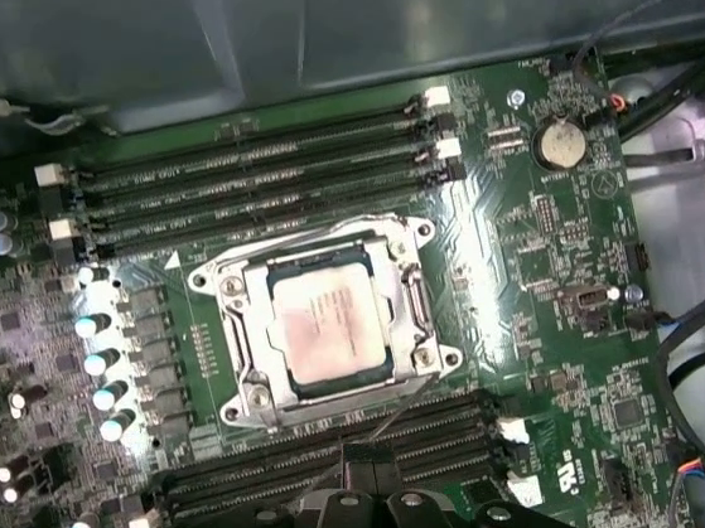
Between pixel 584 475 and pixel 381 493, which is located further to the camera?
pixel 584 475

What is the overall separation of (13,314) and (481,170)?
0.198m

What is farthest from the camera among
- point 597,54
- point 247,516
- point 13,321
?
point 597,54

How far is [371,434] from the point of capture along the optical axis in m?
0.206

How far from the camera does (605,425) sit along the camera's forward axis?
0.734 feet

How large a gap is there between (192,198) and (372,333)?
3.54 inches

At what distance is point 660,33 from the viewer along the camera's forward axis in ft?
0.749

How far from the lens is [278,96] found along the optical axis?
19.8cm

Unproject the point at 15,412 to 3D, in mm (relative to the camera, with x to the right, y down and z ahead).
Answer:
(-130, 57, 188)

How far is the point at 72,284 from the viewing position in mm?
191

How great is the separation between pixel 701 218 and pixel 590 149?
74 millimetres

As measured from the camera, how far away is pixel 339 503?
0.351 ft

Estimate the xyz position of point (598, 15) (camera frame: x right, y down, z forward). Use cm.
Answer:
(9.4, -9.5, 19.2)

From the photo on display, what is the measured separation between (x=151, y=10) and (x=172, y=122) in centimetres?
8.1

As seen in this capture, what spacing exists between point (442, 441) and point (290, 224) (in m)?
0.110

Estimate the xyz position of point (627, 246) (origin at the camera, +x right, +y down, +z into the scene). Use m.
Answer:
(0.122, -0.008, 0.223)

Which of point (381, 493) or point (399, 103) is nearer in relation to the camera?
point (381, 493)

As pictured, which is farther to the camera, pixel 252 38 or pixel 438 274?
pixel 438 274

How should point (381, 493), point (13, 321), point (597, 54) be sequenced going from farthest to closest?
point (597, 54) → point (13, 321) → point (381, 493)

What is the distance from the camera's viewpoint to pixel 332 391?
20.5cm

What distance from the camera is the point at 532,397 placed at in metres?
0.219

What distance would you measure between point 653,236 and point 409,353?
0.136 m

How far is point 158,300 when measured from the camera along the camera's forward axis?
19.2 cm
